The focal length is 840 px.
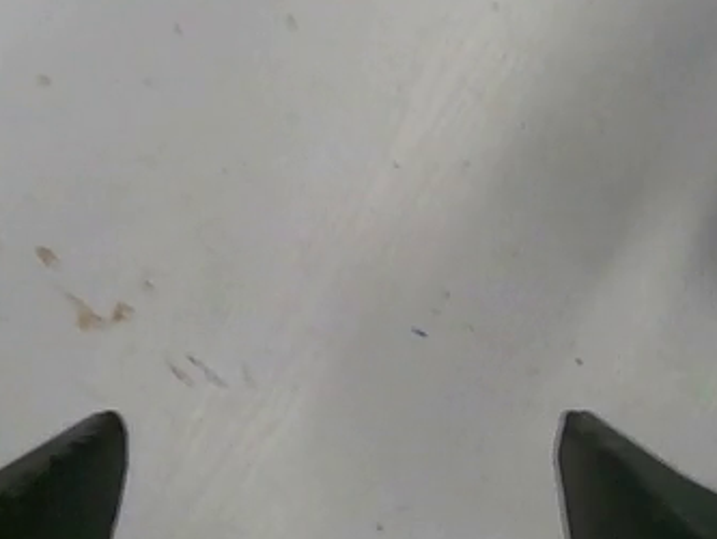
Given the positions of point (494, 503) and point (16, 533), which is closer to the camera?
point (16, 533)

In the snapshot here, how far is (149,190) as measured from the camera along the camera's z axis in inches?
13.33

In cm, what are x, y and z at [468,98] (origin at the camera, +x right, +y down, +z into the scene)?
(4.4, -6.8, 33.6)

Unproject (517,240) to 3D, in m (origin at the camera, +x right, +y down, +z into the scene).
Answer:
(0.063, -0.011, 0.332)

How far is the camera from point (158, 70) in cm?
34.2

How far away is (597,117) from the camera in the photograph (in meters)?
0.33

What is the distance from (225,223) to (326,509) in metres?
0.12

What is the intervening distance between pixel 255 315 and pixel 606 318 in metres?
0.14

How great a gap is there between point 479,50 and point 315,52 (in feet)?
0.21

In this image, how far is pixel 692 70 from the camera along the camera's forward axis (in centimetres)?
33.3

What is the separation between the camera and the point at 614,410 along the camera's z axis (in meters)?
0.33

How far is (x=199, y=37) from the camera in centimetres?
34.2

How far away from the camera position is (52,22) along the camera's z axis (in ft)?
1.13

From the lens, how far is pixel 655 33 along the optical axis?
33.5cm

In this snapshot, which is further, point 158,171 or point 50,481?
point 158,171

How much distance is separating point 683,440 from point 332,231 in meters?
0.16

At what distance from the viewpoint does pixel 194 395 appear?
0.33 meters

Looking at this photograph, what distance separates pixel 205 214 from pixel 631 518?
24.8cm

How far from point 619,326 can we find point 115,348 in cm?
20.0

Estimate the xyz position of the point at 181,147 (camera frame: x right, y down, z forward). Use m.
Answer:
(-0.070, -0.048, 0.339)
